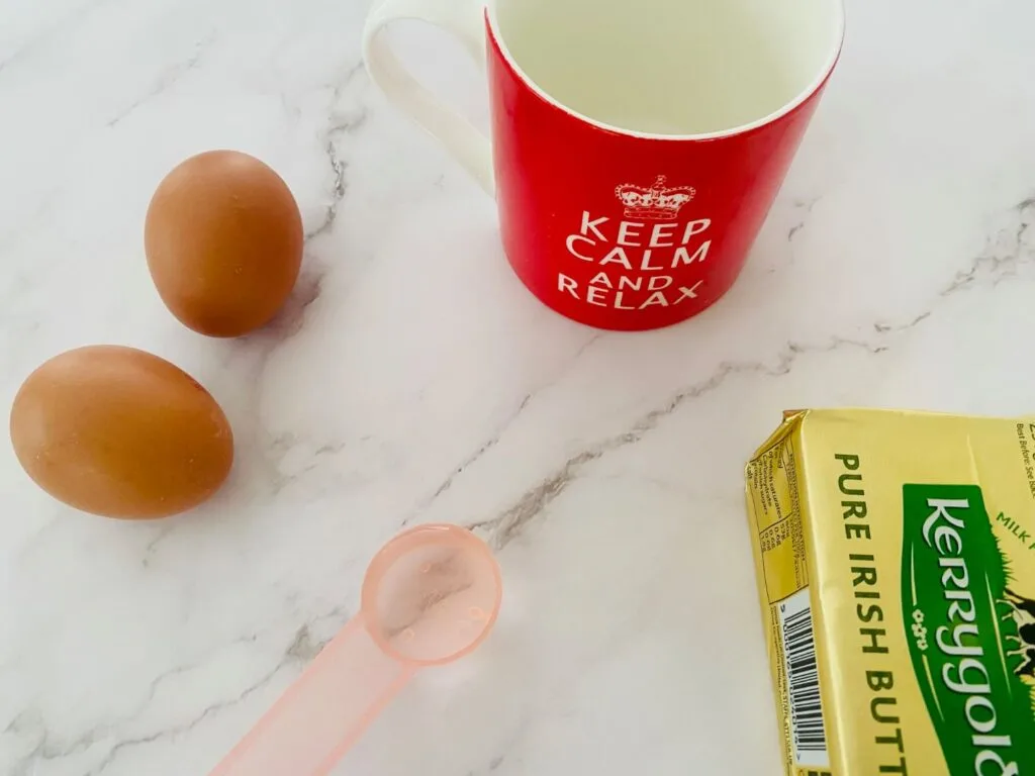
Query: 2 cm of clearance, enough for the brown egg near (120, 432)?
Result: No.
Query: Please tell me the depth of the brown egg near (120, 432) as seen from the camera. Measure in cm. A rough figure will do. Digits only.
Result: 37
